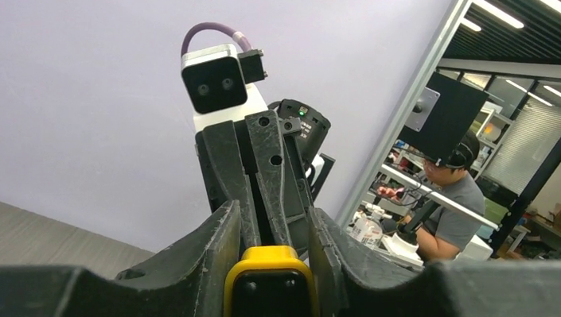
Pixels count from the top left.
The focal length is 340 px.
- i need the depth for the point at (x=508, y=100)
- roughly 497.7 centimetres
- Where along the depth axis is the point at (x=294, y=9), counting from the camera?
- roughly 74.0 centimetres
- Tell me how far into the scene the point at (x=268, y=174) sits, measured from the camera.
- roughly 21.6 centimetres
- Check if the point at (x=395, y=2) is closer to camera than the point at (x=213, y=264).
- nope
- how far away is the point at (x=423, y=238) from the camera in this shot
- roughly 146.7 centimetres
